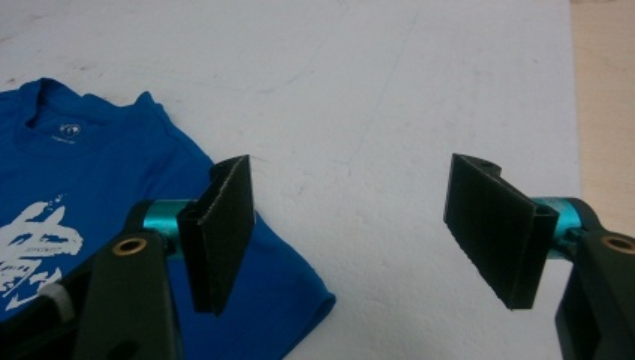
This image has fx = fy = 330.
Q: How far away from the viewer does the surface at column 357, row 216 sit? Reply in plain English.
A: Depth: 17.8 centimetres.
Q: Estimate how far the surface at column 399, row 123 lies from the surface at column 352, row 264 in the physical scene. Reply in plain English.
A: The distance is about 10.6 centimetres.
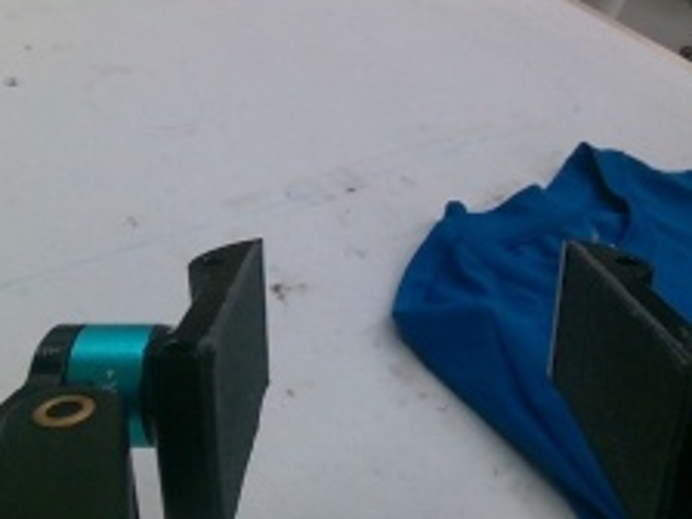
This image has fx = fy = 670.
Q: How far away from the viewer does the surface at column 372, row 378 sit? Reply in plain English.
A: Depth: 21.1 centimetres.
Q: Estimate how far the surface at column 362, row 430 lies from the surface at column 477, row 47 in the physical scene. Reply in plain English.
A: The distance is about 37.9 centimetres.
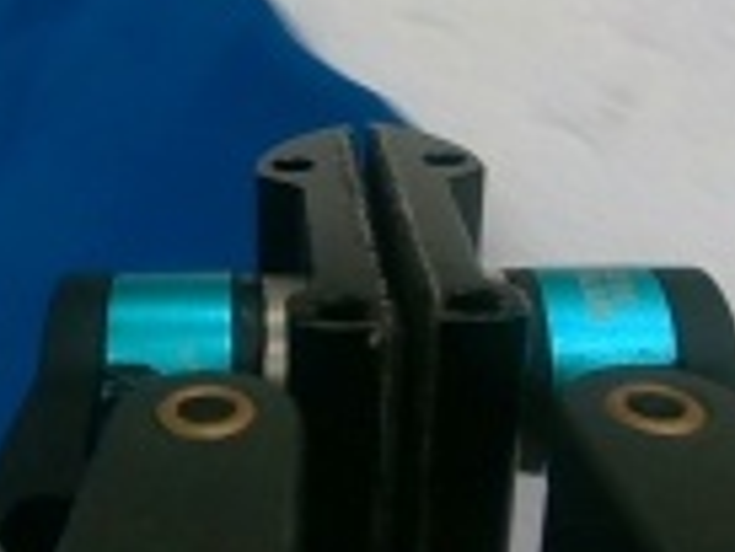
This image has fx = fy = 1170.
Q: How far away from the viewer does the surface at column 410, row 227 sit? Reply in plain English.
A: Depth: 9.9 centimetres.
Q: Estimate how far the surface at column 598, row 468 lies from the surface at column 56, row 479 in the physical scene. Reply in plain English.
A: The distance is about 3.5 centimetres.
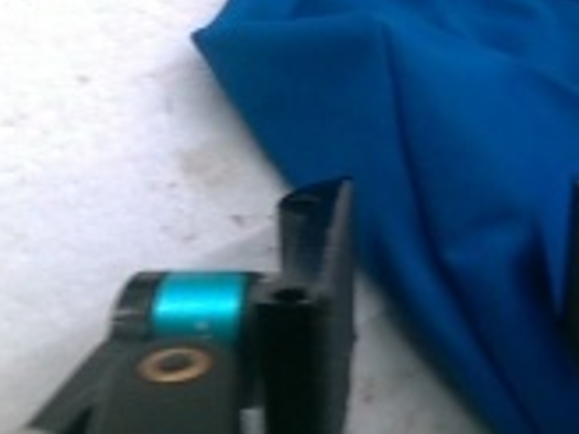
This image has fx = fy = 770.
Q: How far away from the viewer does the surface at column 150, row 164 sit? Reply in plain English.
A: Depth: 12.1 centimetres.
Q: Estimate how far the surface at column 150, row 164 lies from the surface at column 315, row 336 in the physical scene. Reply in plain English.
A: The distance is about 5.8 centimetres.
